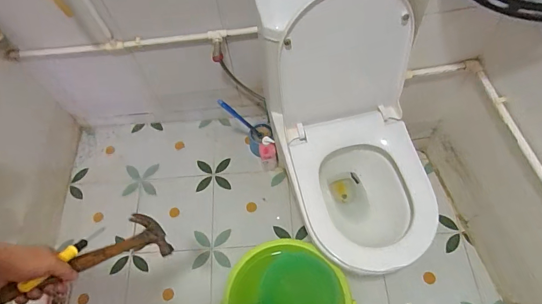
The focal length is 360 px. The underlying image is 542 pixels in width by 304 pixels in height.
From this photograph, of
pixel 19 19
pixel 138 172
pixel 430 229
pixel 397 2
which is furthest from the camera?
pixel 138 172

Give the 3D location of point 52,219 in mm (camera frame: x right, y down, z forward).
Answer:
(-768, 238, 1269)

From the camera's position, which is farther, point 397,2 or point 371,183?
point 371,183

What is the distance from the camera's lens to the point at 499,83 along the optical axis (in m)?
0.912

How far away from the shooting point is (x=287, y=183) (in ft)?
4.495

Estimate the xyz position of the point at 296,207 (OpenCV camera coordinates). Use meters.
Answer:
(0.094, 0.205, 1.332)

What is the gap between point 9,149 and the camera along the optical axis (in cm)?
113.7

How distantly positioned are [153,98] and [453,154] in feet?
3.667

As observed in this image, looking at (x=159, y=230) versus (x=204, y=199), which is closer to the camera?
(x=159, y=230)

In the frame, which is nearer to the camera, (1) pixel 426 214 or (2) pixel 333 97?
(1) pixel 426 214

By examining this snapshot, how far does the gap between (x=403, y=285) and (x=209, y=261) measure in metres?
0.662

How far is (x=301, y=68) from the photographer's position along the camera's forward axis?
0.977m

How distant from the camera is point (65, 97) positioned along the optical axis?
4.458 feet

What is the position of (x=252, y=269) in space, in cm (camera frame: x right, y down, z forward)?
(-5.1, 31.6, 97.5)

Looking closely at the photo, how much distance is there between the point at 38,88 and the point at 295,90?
37.07 inches

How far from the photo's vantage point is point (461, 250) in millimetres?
1220

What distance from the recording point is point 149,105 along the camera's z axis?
1.452 metres

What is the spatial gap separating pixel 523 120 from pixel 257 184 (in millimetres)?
864

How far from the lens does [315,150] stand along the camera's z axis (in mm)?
1043

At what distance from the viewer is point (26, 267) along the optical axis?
0.472 metres

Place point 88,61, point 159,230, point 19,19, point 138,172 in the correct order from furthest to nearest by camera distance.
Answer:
point 138,172 → point 88,61 → point 19,19 → point 159,230

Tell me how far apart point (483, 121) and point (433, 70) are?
29.0 centimetres

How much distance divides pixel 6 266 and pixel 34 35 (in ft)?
2.983
